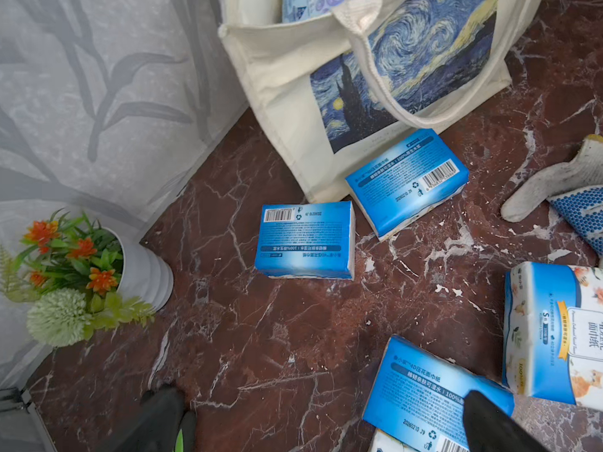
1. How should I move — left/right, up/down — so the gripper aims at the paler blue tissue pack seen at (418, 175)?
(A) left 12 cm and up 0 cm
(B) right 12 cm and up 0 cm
(B) right 12 cm and up 0 cm
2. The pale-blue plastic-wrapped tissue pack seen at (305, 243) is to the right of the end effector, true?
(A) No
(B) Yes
(A) No
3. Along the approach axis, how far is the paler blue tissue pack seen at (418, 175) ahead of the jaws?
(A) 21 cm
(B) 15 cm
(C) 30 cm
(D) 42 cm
(C) 30 cm
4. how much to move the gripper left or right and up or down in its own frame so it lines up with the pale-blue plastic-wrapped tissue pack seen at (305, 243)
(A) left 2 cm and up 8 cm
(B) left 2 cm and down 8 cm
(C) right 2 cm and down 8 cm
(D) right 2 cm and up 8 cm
(B) left 2 cm and down 8 cm
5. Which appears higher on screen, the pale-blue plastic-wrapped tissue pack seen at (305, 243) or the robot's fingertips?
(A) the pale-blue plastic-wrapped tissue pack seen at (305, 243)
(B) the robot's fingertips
(A) the pale-blue plastic-wrapped tissue pack seen at (305, 243)
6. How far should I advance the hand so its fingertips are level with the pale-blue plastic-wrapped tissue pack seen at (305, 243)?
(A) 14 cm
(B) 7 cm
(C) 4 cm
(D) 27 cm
(D) 27 cm
